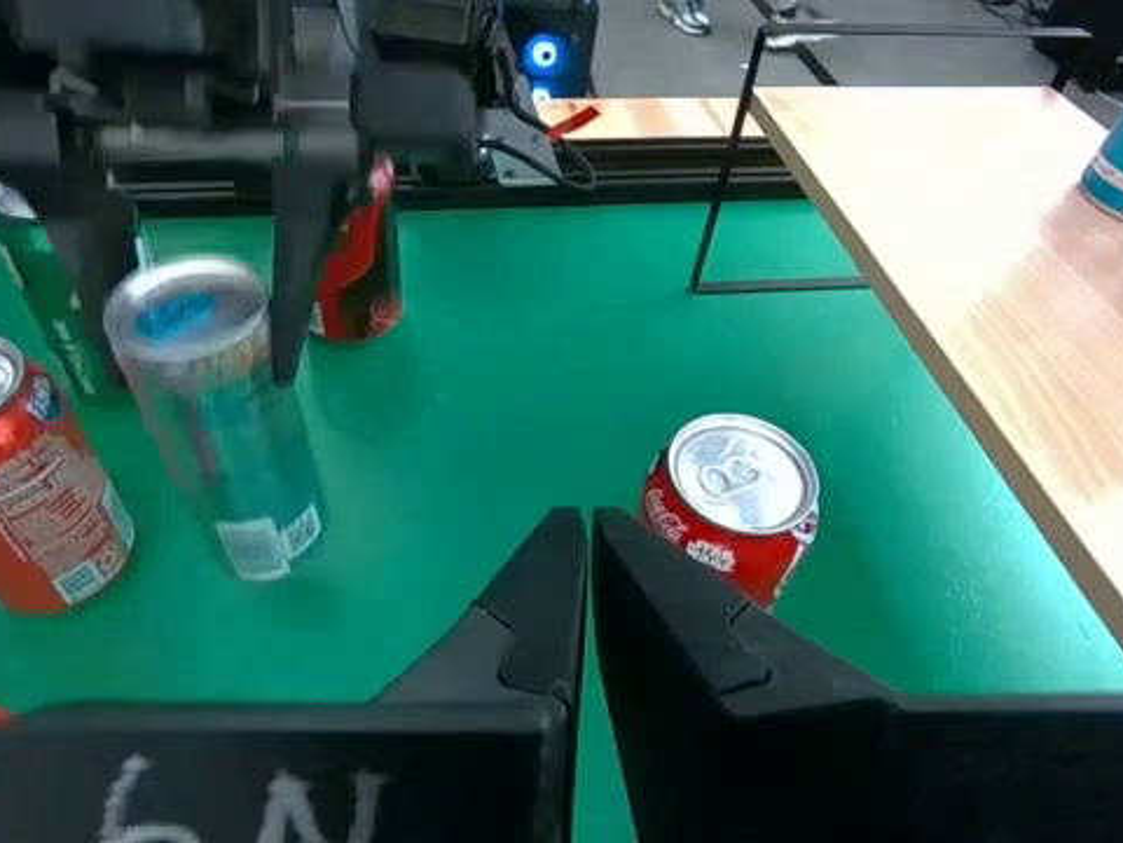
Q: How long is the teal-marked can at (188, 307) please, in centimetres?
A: close to 12.9cm
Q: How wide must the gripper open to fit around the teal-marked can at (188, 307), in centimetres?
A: About 4.8cm across.
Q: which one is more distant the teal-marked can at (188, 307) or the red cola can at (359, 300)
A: The red cola can.
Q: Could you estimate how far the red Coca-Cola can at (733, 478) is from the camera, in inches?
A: Looks like 10.7in.
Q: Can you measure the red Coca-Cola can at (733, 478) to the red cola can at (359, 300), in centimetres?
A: ~26.5cm
